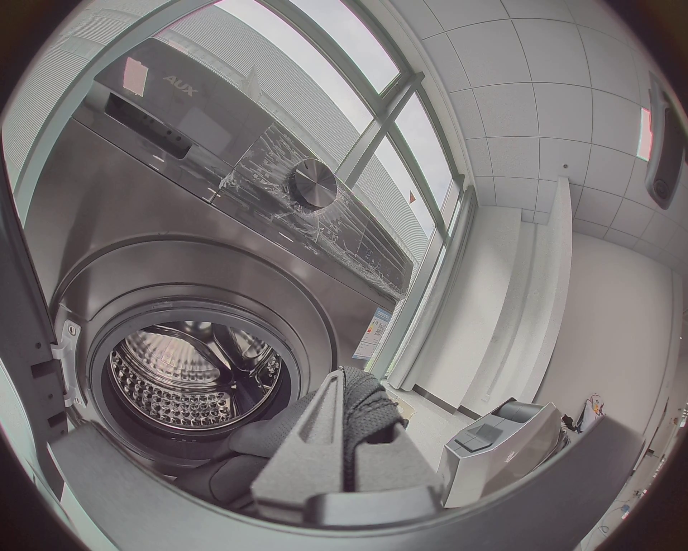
Operator: Depth to the surface at x=348, y=315, please. I need it in centimeters. Use a full sentence.
Robot: The surface at x=348, y=315 lies at roughly 30.2 centimeters from the camera.
Operator: What's the camera depth reading for the surface at x=475, y=366? I need it in centimeters. Use a full sentence.
Robot: From the viewpoint of this photo, the surface at x=475, y=366 is 173.1 centimeters away.
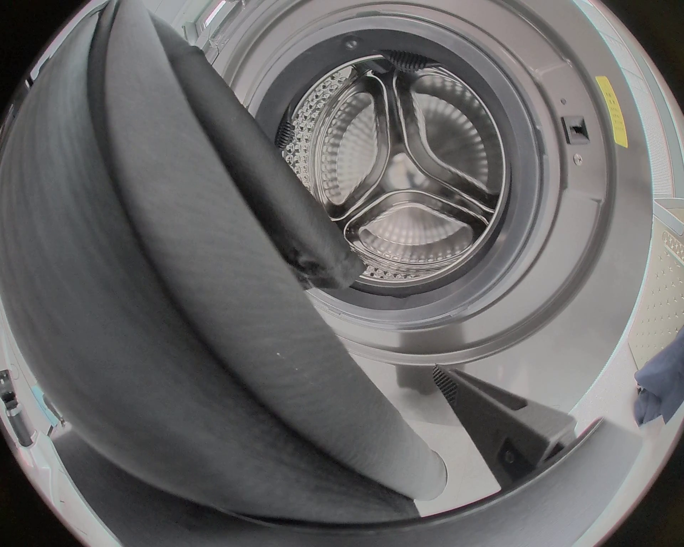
Operator: Depth to the surface at x=388, y=190, please. I need it in centimeters. Use a full sentence.
Robot: The surface at x=388, y=190 lies at roughly 40.3 centimeters from the camera.
Operator: What's the camera depth reading for the surface at x=493, y=272? I need it in centimeters. Use a full sentence.
Robot: From the viewpoint of this photo, the surface at x=493, y=272 is 12.9 centimeters away.
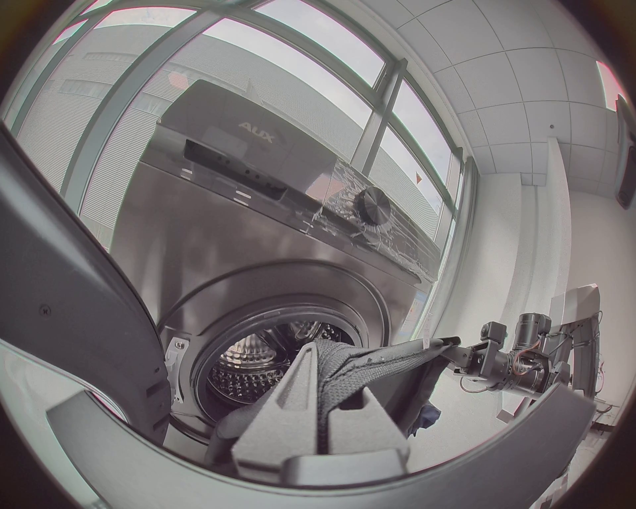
Operator: Depth to the surface at x=348, y=321, please. I need it in centimeters. Use a full sentence.
Robot: The surface at x=348, y=321 lies at roughly 27.8 centimeters from the camera.
Operator: What's the camera depth reading for the surface at x=360, y=163? I need it in centimeters. Use a full sentence.
Robot: From the viewpoint of this photo, the surface at x=360, y=163 is 104.5 centimeters away.
